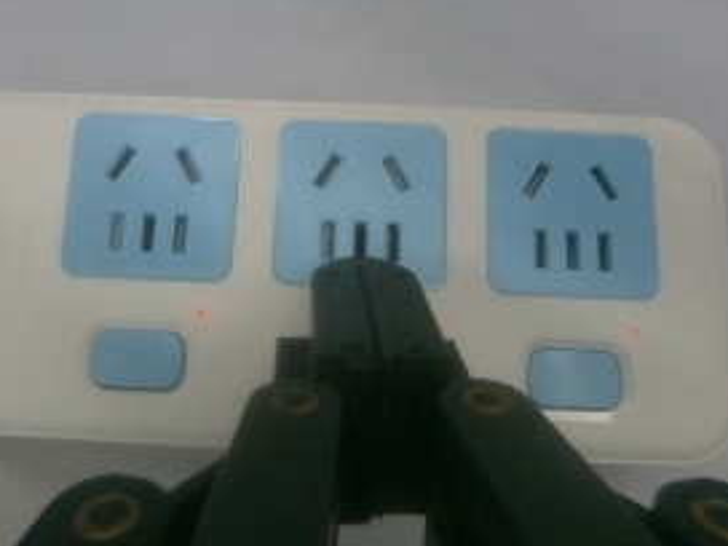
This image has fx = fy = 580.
Operator: Depth of the spot at (309,70) from the viewer?
a) 23.6 inches b) 46.8 inches c) 11.9 inches d) 6.0 inches
Robot: d
Operator: Which is the closer of the two, the spot at (544,97) or the spot at (121,459)?
a) the spot at (121,459) b) the spot at (544,97)
Robot: a
Operator: The spot at (370,268) closer than 7 inches to the lens?
a) Yes b) No
Robot: a
Operator: In this picture, how far from the camera is the spot at (405,44)?
a) 10.7 inches b) 6.2 inches
Robot: b
Operator: Estimate the camera's range to the spot at (512,212).
a) 4.7 inches b) 8.4 inches c) 2.6 inches d) 15.1 inches
Robot: a
